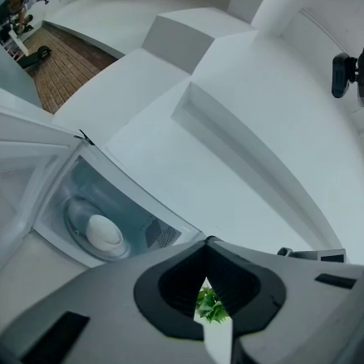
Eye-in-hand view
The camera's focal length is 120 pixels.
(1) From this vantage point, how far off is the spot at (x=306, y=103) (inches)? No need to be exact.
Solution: Estimated at 20 in.
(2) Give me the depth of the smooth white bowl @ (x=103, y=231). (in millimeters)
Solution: It's 281 mm away.
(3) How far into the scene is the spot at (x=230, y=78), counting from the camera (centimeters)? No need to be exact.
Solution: 50 cm or so.
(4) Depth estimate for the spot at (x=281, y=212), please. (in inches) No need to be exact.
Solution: About 24 in from the camera.
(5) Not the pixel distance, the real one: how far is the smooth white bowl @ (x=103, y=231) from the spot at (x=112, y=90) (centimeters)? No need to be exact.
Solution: About 55 cm apart.
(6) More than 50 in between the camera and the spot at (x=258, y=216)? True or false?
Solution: false
